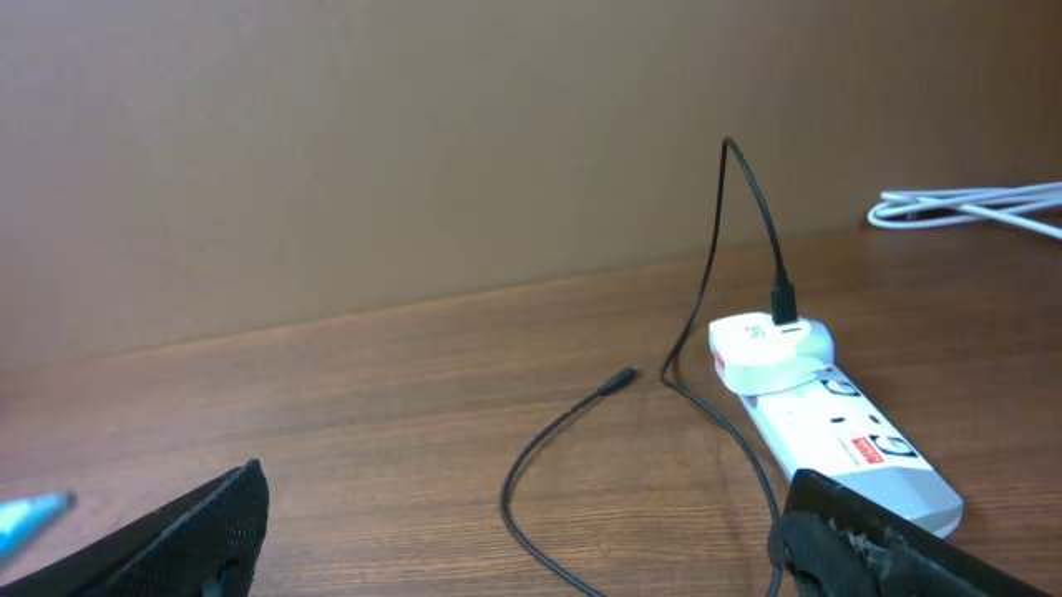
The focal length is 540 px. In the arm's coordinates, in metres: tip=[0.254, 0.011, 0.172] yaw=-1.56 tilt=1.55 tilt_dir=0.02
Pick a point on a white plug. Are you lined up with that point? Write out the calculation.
White plug: at (772, 357)
Where the gripper would land if it went straight down: below the image
Gap right in the image ≈ 0.125 m
Gap up in the image ≈ 0.213 m
Image right, in the arm's axes = (cos(yaw), sin(yaw)) = (cos(-1.56), sin(-1.56)) = (0.011, -1.000)
Image up, in the arm's axes = (-sin(yaw), cos(yaw)) = (1.000, 0.011)
Move = gap right × image right + gap up × image up = 0.125 × (0.011, -1.000) + 0.213 × (1.000, 0.011) = (0.214, -0.123) m
Goal = tip + move = (0.254, 0.011) + (0.214, -0.123) = (0.468, -0.112) m
Length of the move = √(0.214² + (-0.123)²) = 0.247 m
Lined up (within 0.02 m)? 0.247 ≥ 0.02, so no
